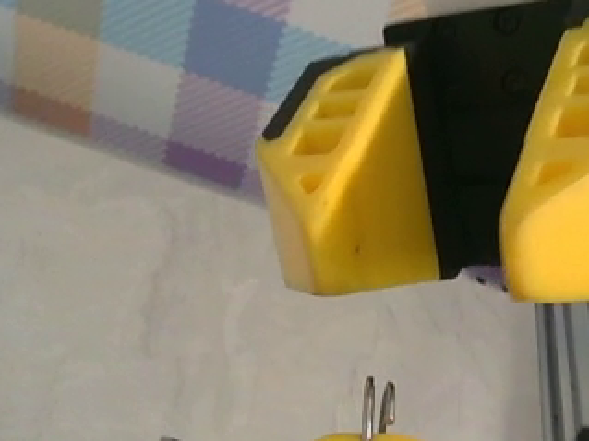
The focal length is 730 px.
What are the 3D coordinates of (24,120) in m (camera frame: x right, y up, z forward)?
(-0.294, 0.110, 0.821)

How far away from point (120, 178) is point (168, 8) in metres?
0.17

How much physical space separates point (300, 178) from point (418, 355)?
1.748ft

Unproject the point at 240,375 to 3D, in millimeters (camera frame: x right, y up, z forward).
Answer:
(-41, -122, 582)

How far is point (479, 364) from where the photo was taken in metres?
0.65

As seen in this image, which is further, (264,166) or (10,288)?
(10,288)

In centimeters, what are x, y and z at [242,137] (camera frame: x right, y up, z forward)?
(-5.4, 8.9, 78.0)

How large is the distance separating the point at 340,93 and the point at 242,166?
2.129 feet

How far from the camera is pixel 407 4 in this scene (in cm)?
65.0

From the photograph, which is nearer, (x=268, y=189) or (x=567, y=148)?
(x=567, y=148)

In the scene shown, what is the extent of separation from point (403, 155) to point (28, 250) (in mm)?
523

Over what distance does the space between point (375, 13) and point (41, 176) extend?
343 mm

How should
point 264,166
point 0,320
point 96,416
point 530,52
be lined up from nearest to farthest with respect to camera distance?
1. point 264,166
2. point 530,52
3. point 96,416
4. point 0,320

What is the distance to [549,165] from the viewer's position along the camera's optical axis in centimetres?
11.4

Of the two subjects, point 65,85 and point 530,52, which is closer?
point 530,52

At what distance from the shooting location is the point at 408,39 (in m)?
0.18

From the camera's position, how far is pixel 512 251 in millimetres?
108

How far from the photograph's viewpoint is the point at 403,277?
161 millimetres

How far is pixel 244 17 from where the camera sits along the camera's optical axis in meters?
0.69

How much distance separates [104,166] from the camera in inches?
28.44

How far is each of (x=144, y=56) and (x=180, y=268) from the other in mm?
234

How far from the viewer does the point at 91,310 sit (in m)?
0.59

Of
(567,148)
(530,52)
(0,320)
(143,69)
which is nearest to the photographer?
(567,148)
